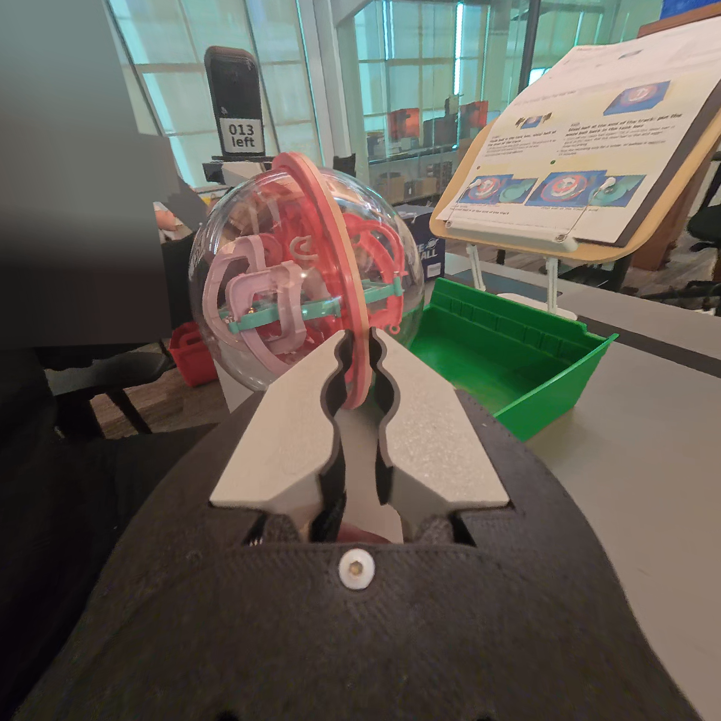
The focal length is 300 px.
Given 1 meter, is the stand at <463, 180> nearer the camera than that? yes
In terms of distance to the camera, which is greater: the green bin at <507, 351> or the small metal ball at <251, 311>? green bin
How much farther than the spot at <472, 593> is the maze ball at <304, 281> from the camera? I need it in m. 0.100
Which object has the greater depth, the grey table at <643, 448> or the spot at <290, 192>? grey table at <643, 448>
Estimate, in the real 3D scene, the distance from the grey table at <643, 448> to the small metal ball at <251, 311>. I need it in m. 0.415
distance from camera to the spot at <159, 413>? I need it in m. 1.594
